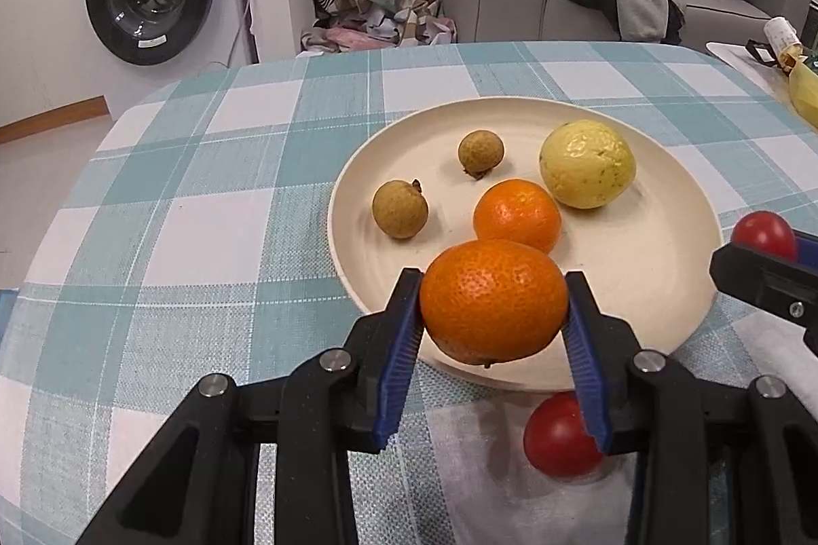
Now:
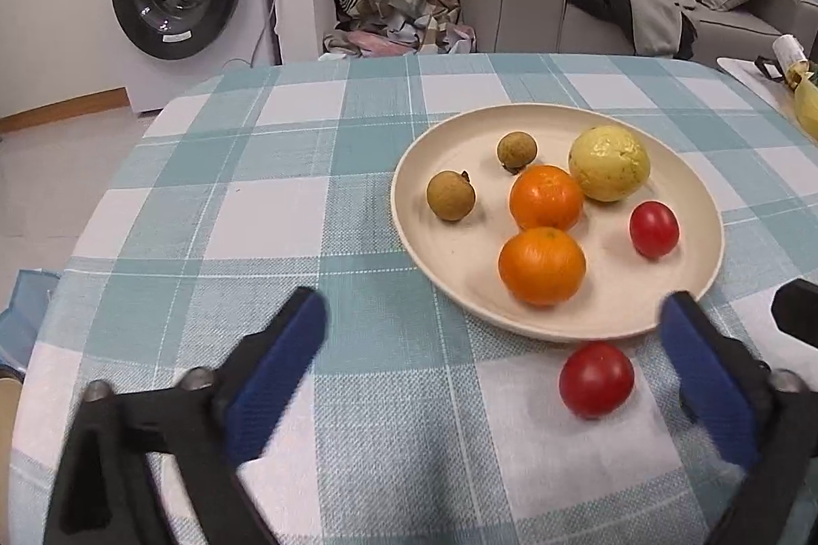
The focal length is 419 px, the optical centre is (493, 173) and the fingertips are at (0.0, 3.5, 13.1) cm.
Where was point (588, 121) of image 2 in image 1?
[563, 114]
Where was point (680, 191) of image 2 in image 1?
[671, 192]
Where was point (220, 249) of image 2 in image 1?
[157, 275]
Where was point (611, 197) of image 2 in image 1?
[590, 203]
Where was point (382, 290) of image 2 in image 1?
[321, 323]
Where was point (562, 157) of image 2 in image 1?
[532, 157]
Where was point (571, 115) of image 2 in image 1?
[545, 108]
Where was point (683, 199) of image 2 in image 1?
[675, 201]
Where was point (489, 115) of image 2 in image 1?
[451, 111]
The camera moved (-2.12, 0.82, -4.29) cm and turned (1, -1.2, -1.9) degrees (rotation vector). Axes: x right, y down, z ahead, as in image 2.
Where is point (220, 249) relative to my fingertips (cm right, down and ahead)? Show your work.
Match in image 1: (157, 275)
Lens distortion: too large to triangulate
Estimated depth ≈ 24.7 cm
Right of the camera ≈ -19.3 cm
Down from the camera ≈ 5.4 cm
From the fingertips = (right, down, depth) - fingertips = (-19.3, 5.4, 24.7) - (0.0, 3.5, 13.1) = (-19.3, 1.9, 11.6) cm
Between the fingers? no
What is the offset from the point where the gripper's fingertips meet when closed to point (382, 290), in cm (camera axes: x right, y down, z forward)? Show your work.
Match in image 1: (321, 323)
Lens distortion: too large to triangulate
Estimated depth ≈ 24.1 cm
Right of the camera ≈ -6.7 cm
Down from the camera ≈ 7.1 cm
From the fingertips = (right, down, depth) - fingertips = (-6.7, 7.1, 24.1) - (0.0, 3.5, 13.1) = (-6.7, 3.6, 11.0) cm
Between the fingers? no
